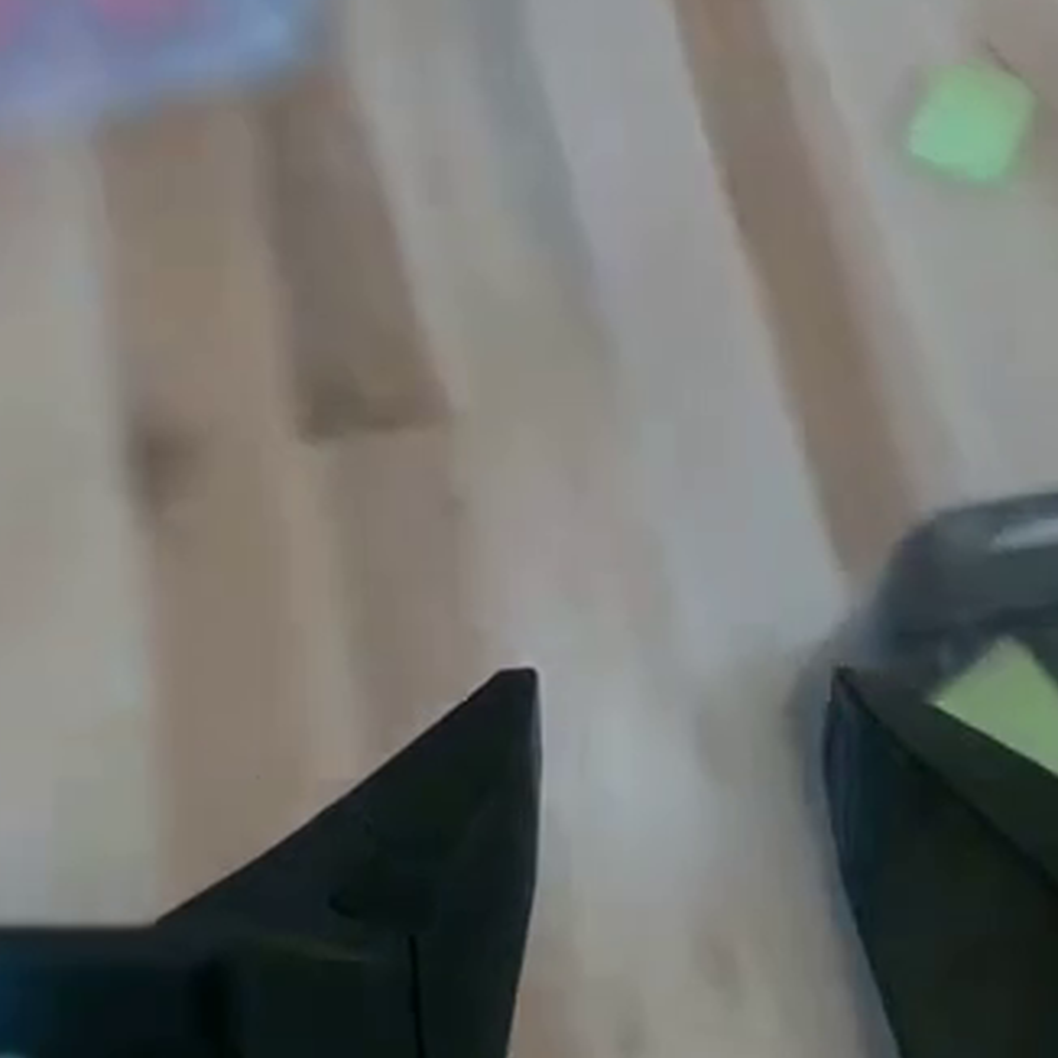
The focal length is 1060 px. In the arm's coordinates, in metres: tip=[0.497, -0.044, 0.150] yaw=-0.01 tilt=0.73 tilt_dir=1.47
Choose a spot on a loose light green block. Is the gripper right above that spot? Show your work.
Loose light green block: pixel (965, 121)
Where the gripper would land: (575, 840)
Offset right in the image: about 0.118 m
Offset up in the image: about 0.213 m
Image right, in the arm's axes = (cos(yaw), sin(yaw)) = (cos(-0.01), sin(-0.01)) = (1.000, -0.010)
Image up, in the arm's axes = (-sin(yaw), cos(yaw)) = (0.010, 1.000)
Move = offset right * image right + offset up * image up = 0.118 * (1.000, -0.010) + 0.213 * (0.010, 1.000) = (0.120, 0.212) m
Goal = tip + move = (0.497, -0.044) + (0.120, 0.212) = (0.617, 0.168) m
Distance to move = sqrt(0.120^2 + 0.212^2) = 0.244 m
Lined up (within 0.02 m)? 0.244 >= 0.02, so no
